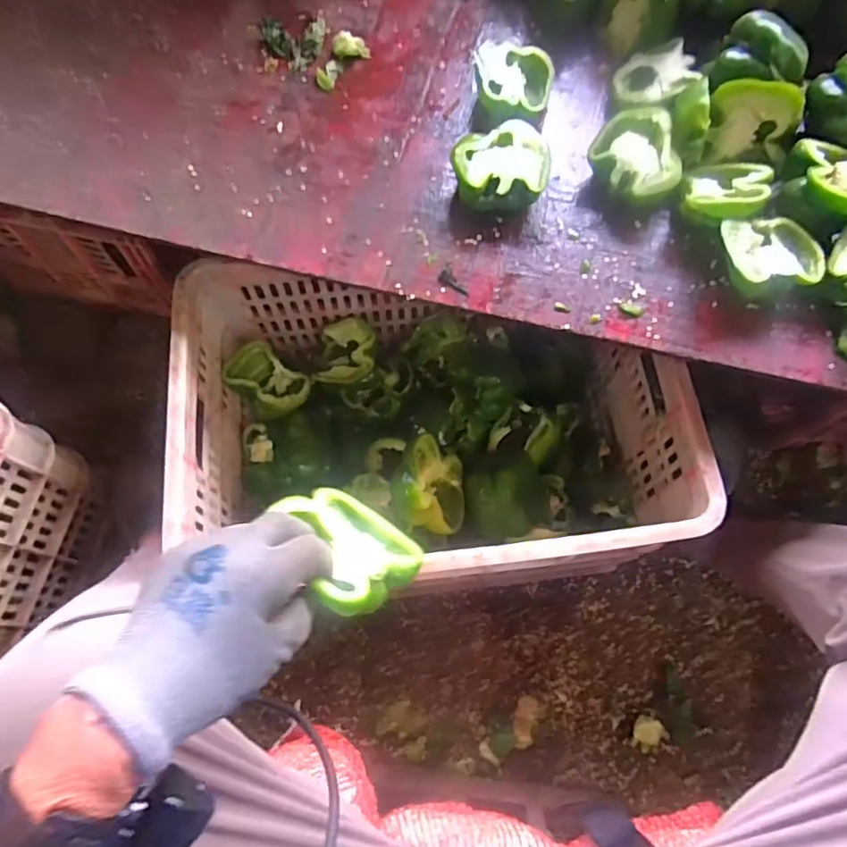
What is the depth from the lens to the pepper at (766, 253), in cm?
54.2
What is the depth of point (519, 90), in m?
0.604
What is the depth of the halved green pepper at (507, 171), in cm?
58.0
